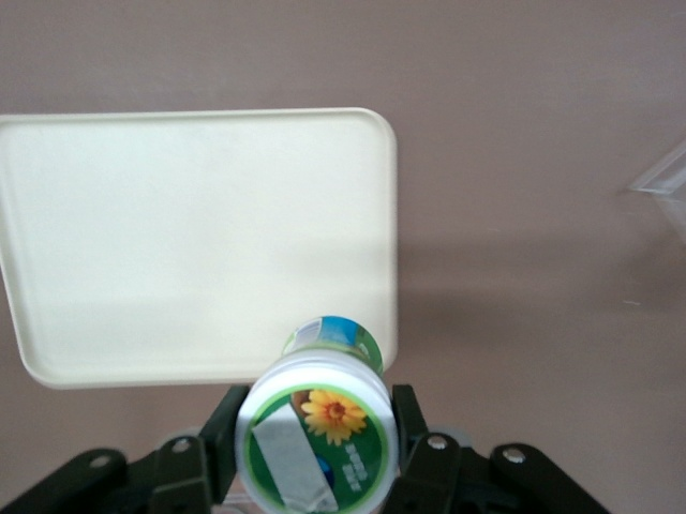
How far away does pixel (460,165) sit from the point where this was shot, in cm?
=> 40.2 centimetres
What's the depth of pixel (283,33) in this frame, in cm?
=> 36.9 centimetres
the depth at pixel (556,371), in cm?
=> 45.9 centimetres
Is pixel (23,399) more in the foreground than pixel (284,105)?
=> no
What depth would a depth sensor at the camera report for pixel (437,74), in cm?
=> 38.2 centimetres
I want to know how far pixel (409,270) is from the camera. (Unit: cm)
=> 42.6 centimetres
